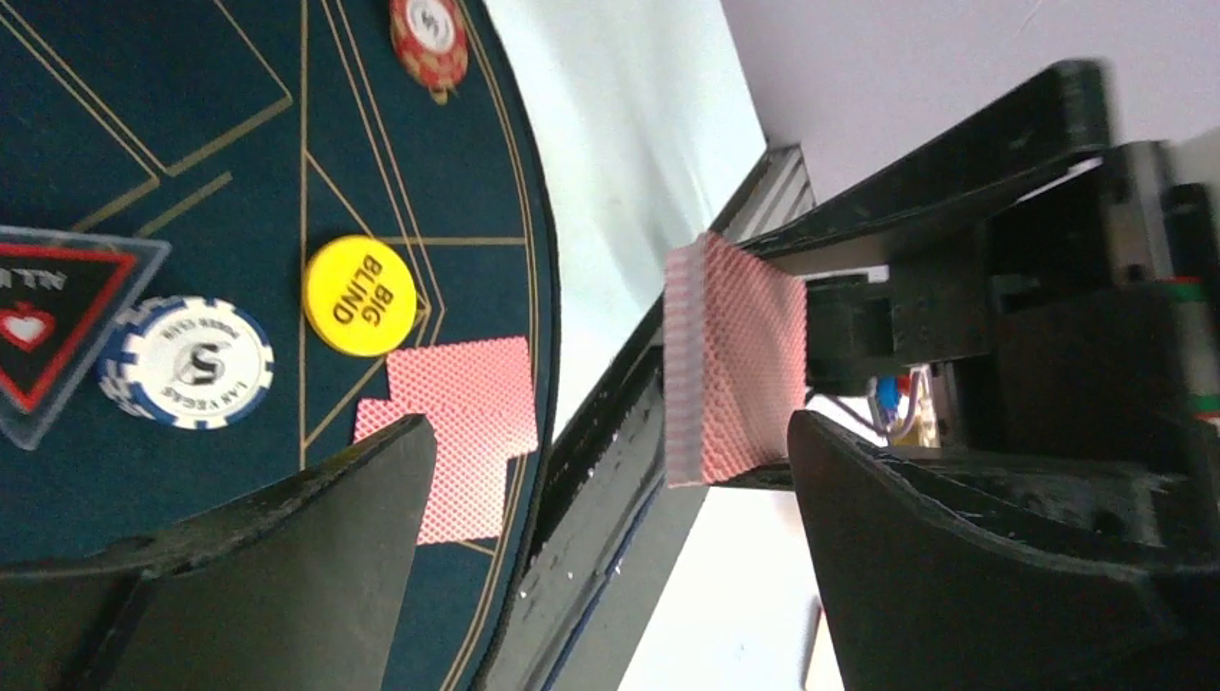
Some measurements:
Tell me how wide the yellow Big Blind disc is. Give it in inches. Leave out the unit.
1.9
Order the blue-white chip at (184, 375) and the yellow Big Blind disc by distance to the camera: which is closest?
blue-white chip
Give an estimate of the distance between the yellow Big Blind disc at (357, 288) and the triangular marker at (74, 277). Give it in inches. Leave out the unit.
3.7
